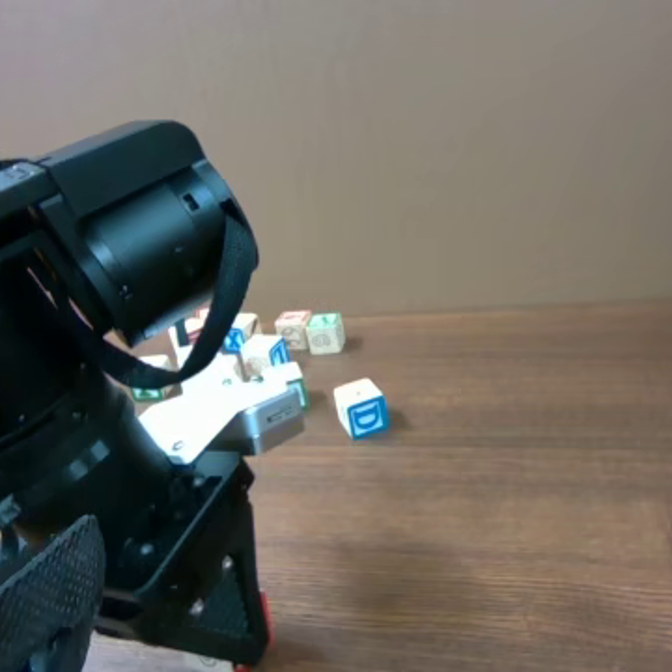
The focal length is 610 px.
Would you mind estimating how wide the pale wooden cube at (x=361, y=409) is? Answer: 0.036 meters
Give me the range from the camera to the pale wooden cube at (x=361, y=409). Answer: 0.450 meters
